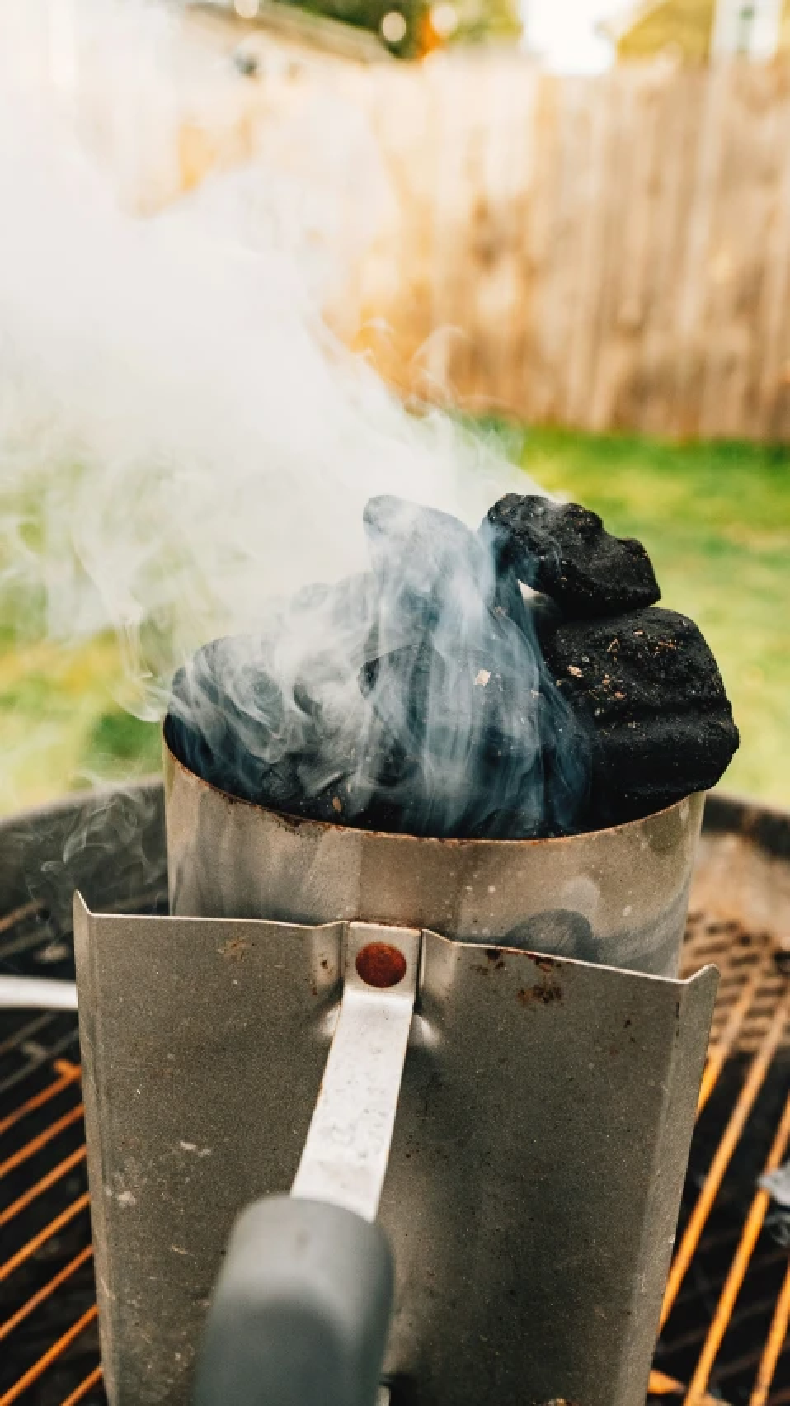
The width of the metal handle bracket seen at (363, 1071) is 23 mm.
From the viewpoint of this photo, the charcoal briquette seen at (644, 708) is 538 mm away.
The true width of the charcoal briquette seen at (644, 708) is 68 mm.
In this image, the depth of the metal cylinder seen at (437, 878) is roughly 508 mm.
